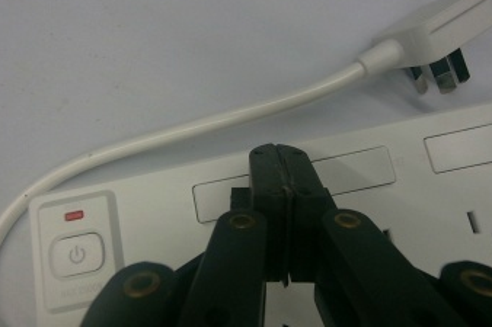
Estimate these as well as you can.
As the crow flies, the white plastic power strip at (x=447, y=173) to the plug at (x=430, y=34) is 2 in.
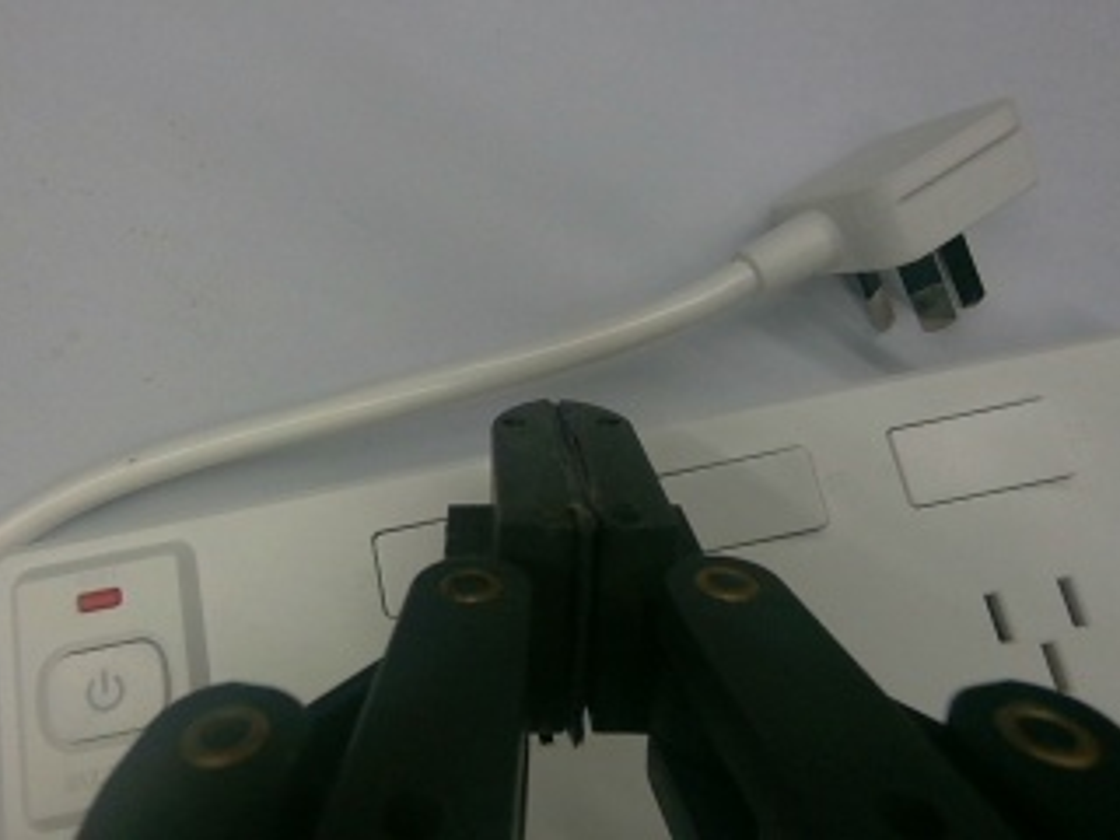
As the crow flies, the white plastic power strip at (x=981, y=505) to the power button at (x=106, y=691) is 6 in.
